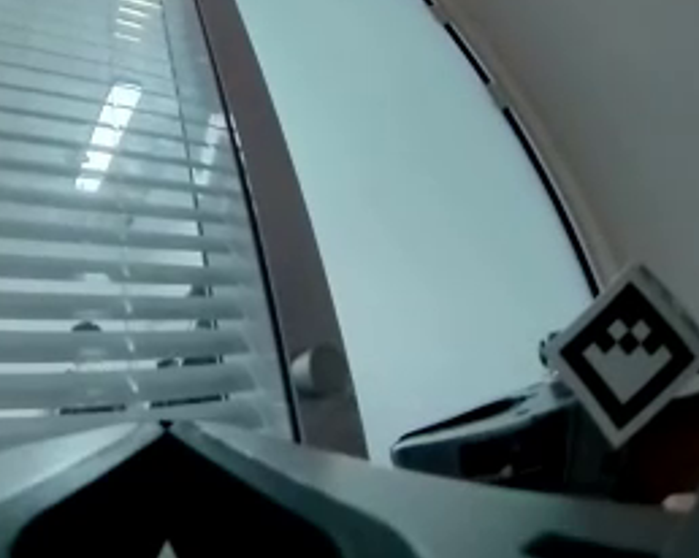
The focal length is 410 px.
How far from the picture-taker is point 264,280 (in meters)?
0.251

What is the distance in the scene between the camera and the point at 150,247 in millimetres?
217

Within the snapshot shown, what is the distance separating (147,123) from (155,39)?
3.93 inches

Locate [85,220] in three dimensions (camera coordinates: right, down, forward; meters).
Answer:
(-0.142, -0.030, 0.190)

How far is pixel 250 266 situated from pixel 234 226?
0.098 feet

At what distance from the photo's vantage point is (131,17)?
0.869ft

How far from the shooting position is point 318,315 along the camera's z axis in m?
0.268

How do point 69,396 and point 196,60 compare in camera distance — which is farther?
point 196,60

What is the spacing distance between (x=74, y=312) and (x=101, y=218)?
0.197 feet

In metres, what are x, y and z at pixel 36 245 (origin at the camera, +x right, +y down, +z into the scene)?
(-0.156, -0.014, 0.165)

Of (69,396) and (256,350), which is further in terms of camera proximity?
(256,350)

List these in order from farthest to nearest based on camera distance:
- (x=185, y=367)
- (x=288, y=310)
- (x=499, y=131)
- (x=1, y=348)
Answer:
1. (x=499, y=131)
2. (x=288, y=310)
3. (x=185, y=367)
4. (x=1, y=348)

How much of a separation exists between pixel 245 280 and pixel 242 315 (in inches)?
0.88

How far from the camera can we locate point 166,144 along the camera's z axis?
0.249 meters

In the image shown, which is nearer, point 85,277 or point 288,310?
point 85,277

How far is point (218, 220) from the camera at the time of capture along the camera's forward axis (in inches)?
9.94

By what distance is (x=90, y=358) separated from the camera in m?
0.173

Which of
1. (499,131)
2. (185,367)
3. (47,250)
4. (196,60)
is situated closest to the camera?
(47,250)

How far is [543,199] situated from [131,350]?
0.975 meters

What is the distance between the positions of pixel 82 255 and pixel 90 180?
0.051 metres

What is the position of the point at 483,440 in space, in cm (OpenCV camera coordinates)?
(7.7, 8.8, 23.8)

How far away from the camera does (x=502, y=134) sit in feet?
3.164

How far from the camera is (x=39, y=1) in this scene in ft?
0.663
